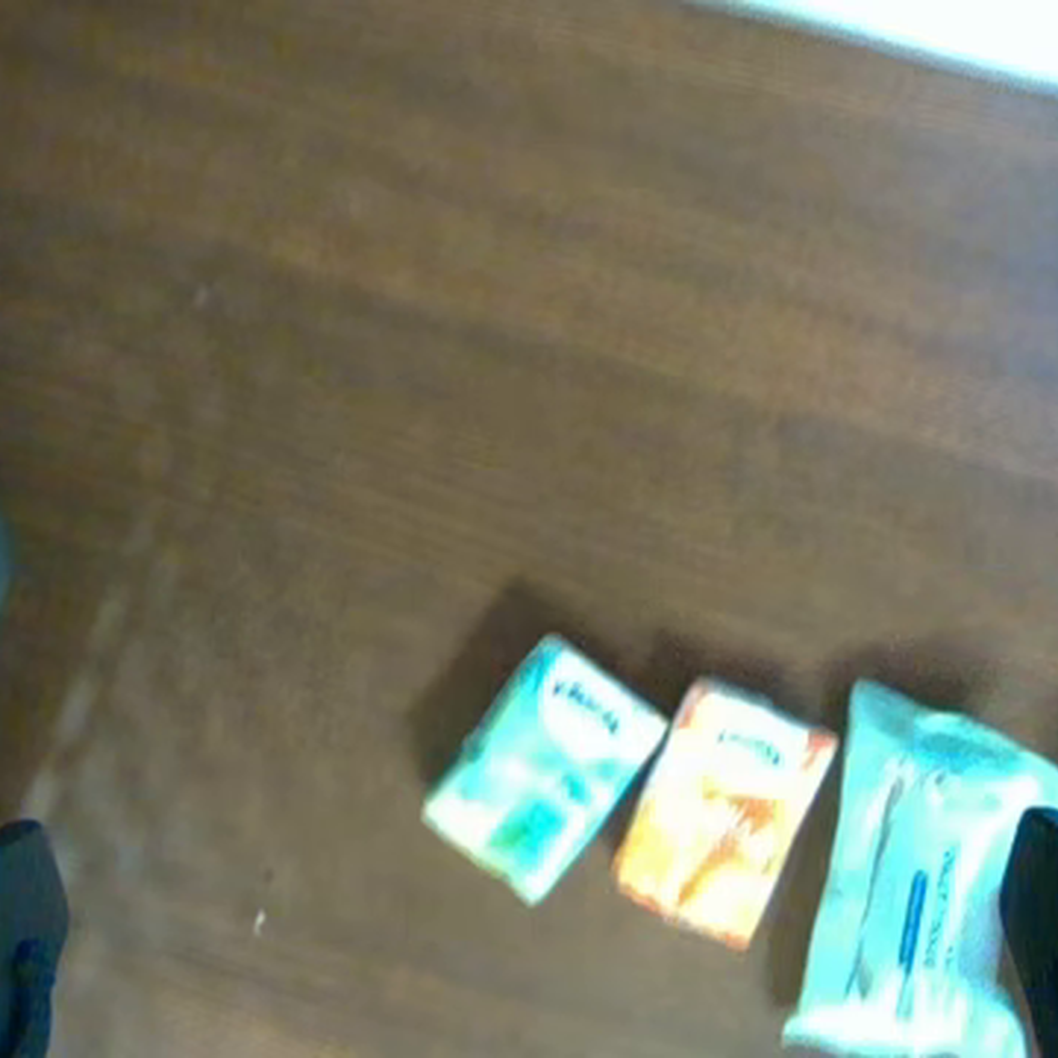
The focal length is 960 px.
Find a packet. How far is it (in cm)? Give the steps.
Pixel: (745, 762)
Endpoints: (673, 922), (768, 703)
Size in the image = √((768 - 673)² + (922 - 703)²) = 239 px
Real size ≈ 8.2 cm
Distance = focal length · real size / size in the image = 960 · 8.2 / 239 = 32.9 cm
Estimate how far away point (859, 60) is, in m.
0.373
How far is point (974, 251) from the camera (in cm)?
36.5
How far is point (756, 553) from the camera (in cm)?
36.0
